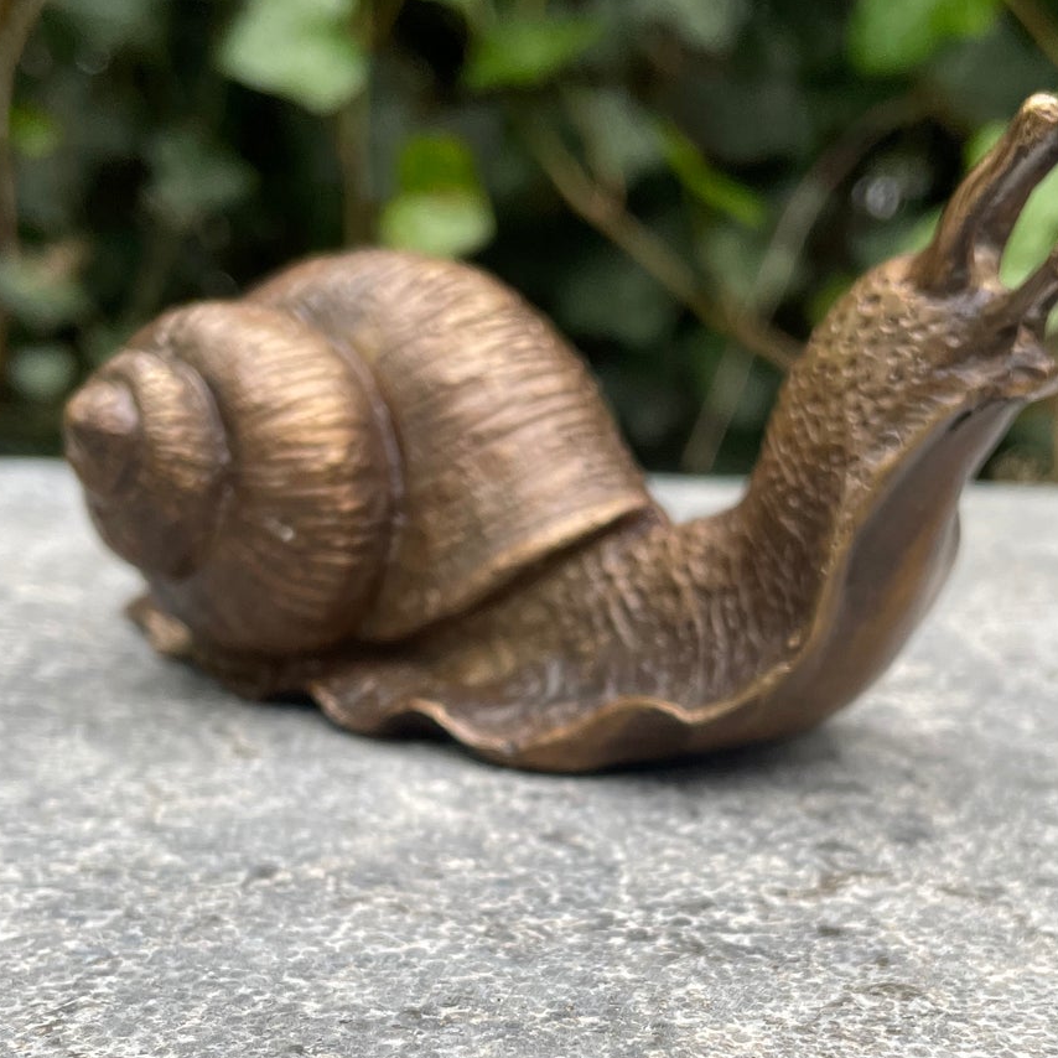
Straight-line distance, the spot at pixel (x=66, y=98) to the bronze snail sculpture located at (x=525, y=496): 30 centimetres.
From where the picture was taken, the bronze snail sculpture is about 41 centimetres away.
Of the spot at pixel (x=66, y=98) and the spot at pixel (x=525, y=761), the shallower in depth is the spot at pixel (x=525, y=761).
